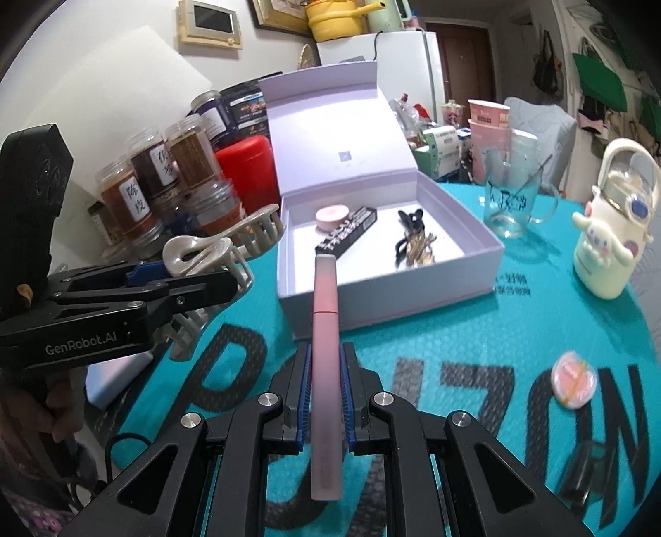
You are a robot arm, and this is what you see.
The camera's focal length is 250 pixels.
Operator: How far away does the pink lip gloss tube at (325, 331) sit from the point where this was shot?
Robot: ~0.123 metres.
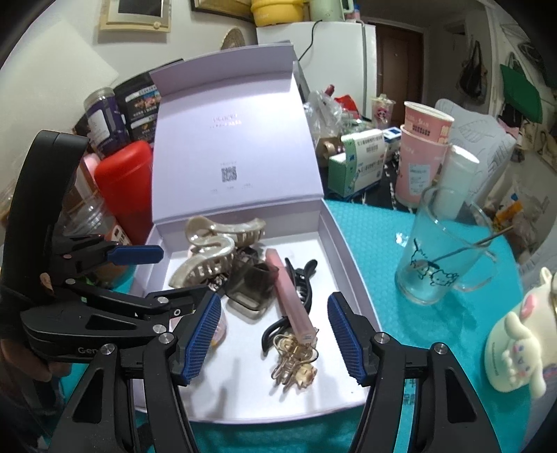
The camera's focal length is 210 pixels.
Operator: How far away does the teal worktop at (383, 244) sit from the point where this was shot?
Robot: ~0.261 metres.
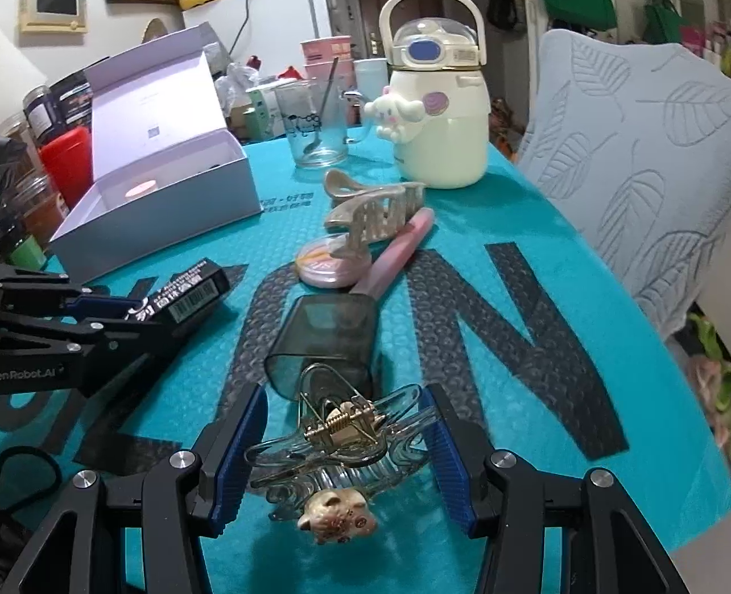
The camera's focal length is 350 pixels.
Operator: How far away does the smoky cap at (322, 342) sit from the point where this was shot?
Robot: ~0.136 metres.
